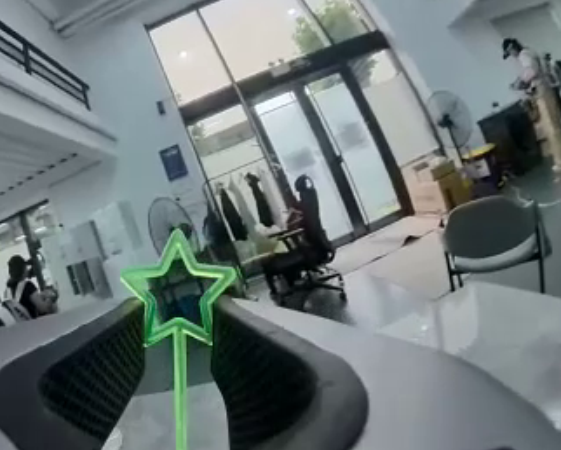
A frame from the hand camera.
Prompt: What depth would a depth sensor at the camera report for the spot at (345, 135)? Don't use digits.
Response: twelve feet

Prompt: nearer the camera? the spot at (284, 267) or the spot at (345, 32)
Response: the spot at (284, 267)

Prompt: Is the spot at (58, 11) out past 17 feet from the camera? Reply YES or NO.
Response: NO

Prompt: What's the range from the camera to the spot at (361, 190)? Don't use digits.
Response: twelve feet

Prompt: Checking: how far is the spot at (58, 11) from the spot at (361, 190)? Don't use digits.
Response: eighteen feet

Prompt: Depth reading at the spot at (126, 180)? Don't use digits.
Response: ten feet

Prompt: What's the depth to the spot at (222, 40)? Don't use digits.
Response: eleven feet

